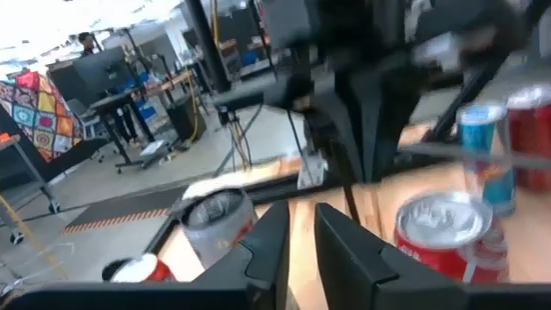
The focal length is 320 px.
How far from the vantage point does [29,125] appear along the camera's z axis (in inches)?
186.67

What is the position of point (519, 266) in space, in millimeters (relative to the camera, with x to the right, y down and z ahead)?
(254, 116, 335)

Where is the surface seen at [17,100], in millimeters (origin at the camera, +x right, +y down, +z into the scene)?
(-3779, -796, 4654)

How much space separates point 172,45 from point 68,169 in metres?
2.567

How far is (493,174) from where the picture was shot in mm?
379

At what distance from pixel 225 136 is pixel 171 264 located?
3696 millimetres

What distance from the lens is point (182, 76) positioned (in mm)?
4931

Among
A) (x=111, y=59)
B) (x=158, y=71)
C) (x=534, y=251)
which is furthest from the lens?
(x=158, y=71)

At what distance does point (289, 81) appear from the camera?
27.5cm

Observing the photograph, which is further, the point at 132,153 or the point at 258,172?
the point at 132,153

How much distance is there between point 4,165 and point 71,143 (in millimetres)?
1433

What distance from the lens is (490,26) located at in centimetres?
16.5

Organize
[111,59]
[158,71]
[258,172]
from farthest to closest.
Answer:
[158,71]
[111,59]
[258,172]

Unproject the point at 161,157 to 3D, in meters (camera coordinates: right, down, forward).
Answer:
(-1.523, 0.034, 4.285)

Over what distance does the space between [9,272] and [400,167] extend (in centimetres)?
340.1

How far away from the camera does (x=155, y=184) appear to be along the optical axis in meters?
3.518

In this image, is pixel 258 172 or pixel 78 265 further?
pixel 78 265

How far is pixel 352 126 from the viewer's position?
23.4cm

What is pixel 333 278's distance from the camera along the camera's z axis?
0.270 feet

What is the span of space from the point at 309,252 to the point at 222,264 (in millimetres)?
426

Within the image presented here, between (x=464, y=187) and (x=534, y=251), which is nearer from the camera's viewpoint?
(x=534, y=251)

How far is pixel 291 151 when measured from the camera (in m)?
2.982

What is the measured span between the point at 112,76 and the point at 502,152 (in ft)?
14.146
